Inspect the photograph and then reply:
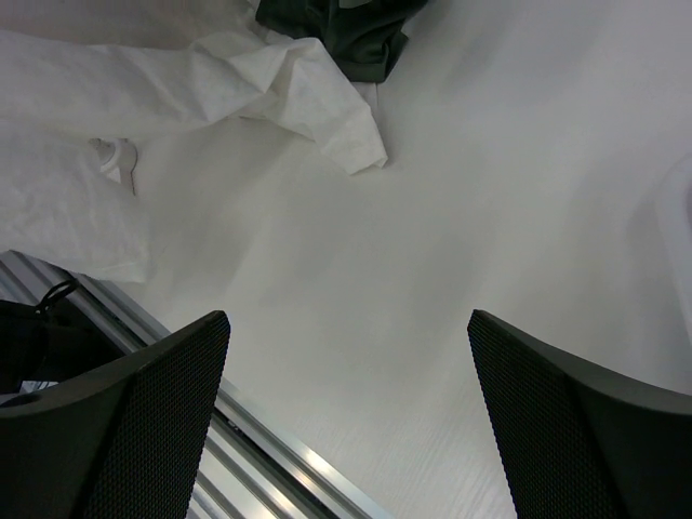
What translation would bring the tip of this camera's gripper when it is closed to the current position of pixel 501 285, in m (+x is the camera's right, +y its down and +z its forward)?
(0.127, -0.001, 0.203)

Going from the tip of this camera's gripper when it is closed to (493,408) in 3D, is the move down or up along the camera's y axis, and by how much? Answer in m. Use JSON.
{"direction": "down", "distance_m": 0.023}

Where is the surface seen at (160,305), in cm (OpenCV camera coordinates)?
(-21.9, 4.8, 48.7)

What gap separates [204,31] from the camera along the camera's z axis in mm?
557

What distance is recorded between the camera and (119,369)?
0.094 m

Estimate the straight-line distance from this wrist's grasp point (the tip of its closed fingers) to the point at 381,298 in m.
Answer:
0.241

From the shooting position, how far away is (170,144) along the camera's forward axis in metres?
0.565

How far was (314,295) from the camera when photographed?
1.362ft

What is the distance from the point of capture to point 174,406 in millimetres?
105

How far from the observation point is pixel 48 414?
2.46 inches

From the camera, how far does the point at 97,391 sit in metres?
0.078

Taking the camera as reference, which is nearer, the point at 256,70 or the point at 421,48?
the point at 256,70

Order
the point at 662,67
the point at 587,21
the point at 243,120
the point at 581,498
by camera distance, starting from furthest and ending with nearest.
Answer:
the point at 243,120, the point at 587,21, the point at 662,67, the point at 581,498

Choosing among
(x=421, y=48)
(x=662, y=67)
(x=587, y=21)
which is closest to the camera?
(x=662, y=67)

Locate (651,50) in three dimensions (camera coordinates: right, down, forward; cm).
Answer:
(26.1, -18.5, 36.3)

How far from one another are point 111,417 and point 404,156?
384mm

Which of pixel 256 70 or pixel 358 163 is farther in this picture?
pixel 358 163

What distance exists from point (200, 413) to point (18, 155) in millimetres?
250

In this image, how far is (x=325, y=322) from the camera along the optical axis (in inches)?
15.82

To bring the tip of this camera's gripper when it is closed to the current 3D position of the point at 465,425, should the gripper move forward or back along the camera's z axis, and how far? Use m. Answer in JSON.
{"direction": "forward", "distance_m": 0.181}

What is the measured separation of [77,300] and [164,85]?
1.108ft

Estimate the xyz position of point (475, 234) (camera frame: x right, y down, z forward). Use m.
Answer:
(0.110, -0.027, 0.373)

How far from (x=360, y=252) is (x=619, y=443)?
34.8 cm

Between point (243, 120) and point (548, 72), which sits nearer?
point (548, 72)

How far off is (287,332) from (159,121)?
219 millimetres

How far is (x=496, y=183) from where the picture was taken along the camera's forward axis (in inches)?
14.93

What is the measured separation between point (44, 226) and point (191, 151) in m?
0.288
